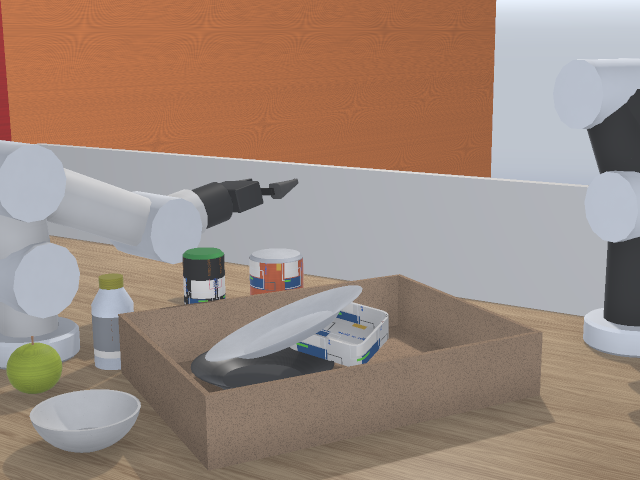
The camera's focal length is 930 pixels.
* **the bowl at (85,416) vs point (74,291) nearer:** the bowl at (85,416)
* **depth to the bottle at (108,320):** 113.5 centimeters
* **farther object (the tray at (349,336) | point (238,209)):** point (238,209)
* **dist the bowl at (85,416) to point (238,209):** 50.3 centimeters
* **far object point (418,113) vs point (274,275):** point (418,113)
